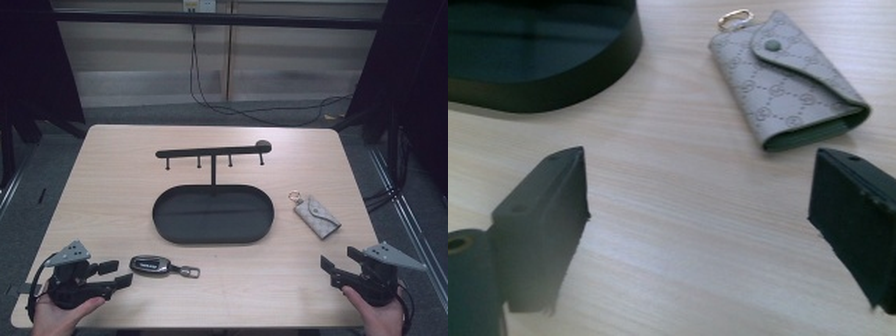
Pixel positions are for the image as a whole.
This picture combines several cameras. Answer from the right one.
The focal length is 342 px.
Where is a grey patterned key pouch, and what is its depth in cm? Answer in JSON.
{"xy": [784, 80], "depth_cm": 20.7}
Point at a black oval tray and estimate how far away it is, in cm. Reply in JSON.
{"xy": [572, 84], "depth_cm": 23.6}
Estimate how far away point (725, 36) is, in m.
0.246
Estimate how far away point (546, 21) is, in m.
0.324
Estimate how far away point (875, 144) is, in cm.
19.7
